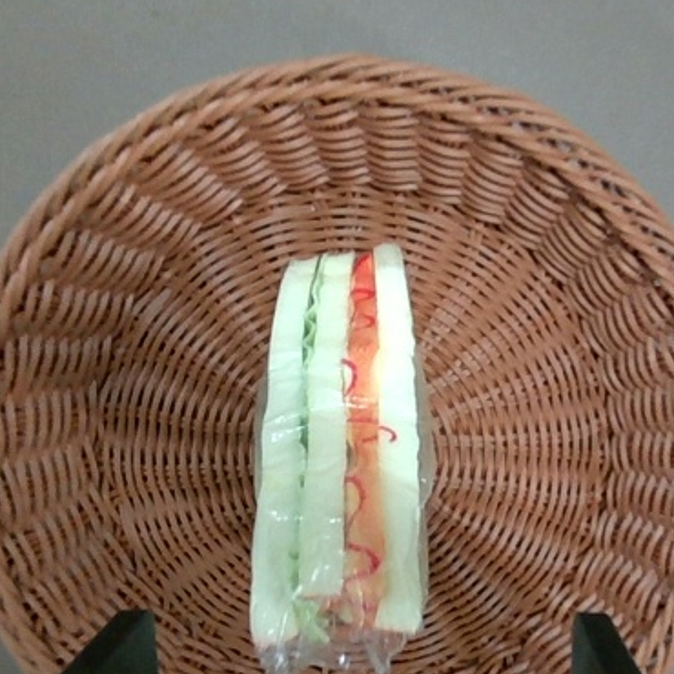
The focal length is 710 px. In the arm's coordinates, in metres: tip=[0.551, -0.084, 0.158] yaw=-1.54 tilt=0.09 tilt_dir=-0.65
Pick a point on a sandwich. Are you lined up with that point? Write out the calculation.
Sandwich: pixel (339, 472)
Spot straight below the gripper: (371, 577)
Error right in the image ≈ -0.008 m
Error up in the image ≈ 0.026 m
Image right, in the arm's axes = (cos(yaw), sin(yaw)) = (cos(-1.54), sin(-1.54)) = (0.031, -1.000)
Image up, in the arm's axes = (-sin(yaw), cos(yaw)) = (1.000, 0.031)
Move = error right * image right + error up * image up = -0.008 * (0.031, -1.000) + 0.026 * (1.000, 0.031) = (0.026, 0.009) m
Goal = tip + move = (0.551, -0.084) + (0.026, 0.009) = (0.577, -0.075) m
Distance to move = sqrt(0.026^2 + 0.009^2) = 0.028 m
Lined up (within 0.02 m)? 0.028 >= 0.02, so no
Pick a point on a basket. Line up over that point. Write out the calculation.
Basket: pixel (71, 407)
Spot straight below the gripper: (371, 577)
Error right in the image ≈ -0.122 m
Error up in the image ≈ 0.037 m
Image right, in the arm's axes = (cos(yaw), sin(yaw)) = (cos(-1.54), sin(-1.54)) = (0.031, -1.000)
Image up, in the arm's axes = (-sin(yaw), cos(yaw)) = (1.000, 0.031)
Move = error right * image right + error up * image up = -0.122 * (0.031, -1.000) + 0.037 * (1.000, 0.031) = (0.033, 0.123) m
Goal = tip + move = (0.551, -0.084) + (0.033, 0.123) = (0.584, 0.039) m
Distance to move = sqrt(0.033^2 + 0.123^2) = 0.127 m
Already lined up (within 0.02 m)? 0.127 >= 0.02, so no
